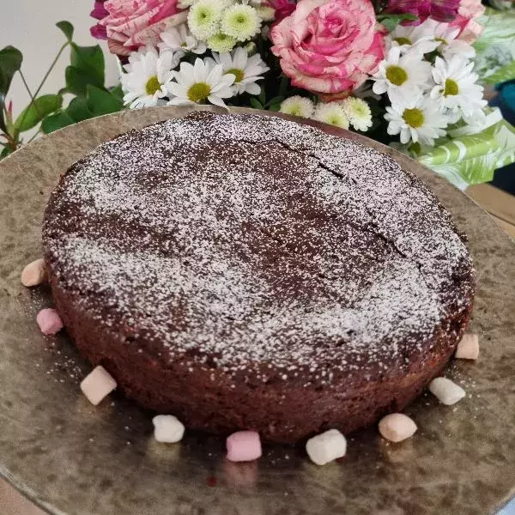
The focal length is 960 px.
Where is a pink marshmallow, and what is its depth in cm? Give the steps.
Position in the image: (98, 384)
Endpoints: (88, 400), (106, 370)
Span in pixels = sqrt((106 - 88)^2 + (400 - 370)^2) = 35 px
Real span: about 1.6 cm
Distance from the camera = focal length * real span / span in pixels = 960 * 1.6 / 35 = 43.9 cm
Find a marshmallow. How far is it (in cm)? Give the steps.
Position in the image: (326, 446)
Endpoints: (308, 454), (345, 439)
Span in pixels = sqrt((345 - 308)^2 + (454 - 439)^2) = 40 px
Real span: about 1.8 cm
Distance from the camera = focal length * real span / span in pixels = 960 * 1.8 / 40 = 43.2 cm
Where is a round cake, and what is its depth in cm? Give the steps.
Position in the image: (256, 273)
Endpoints: (43, 232), (469, 318)
Span in pixels = sqrt((469 - 43)^2 + (318 - 232)^2) = 435 px
Real span: about 21.0 cm
Distance from the camera = focal length * real span / span in pixels = 960 * 21.0 / 435 = 46.3 cm
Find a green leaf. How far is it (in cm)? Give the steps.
Position in the image: (38, 112)
Endpoints: (15, 128), (60, 95)
Span in pixels = sqrt((60 - 15)^2 + (128 - 95)^2) = 56 px
Real span: about 3.9 cm
Distance from the camera = focal length * real span / span in pixels = 960 * 3.9 / 56 = 66.9 cm
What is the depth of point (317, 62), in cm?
55.4
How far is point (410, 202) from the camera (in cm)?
51.8
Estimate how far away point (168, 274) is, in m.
0.453
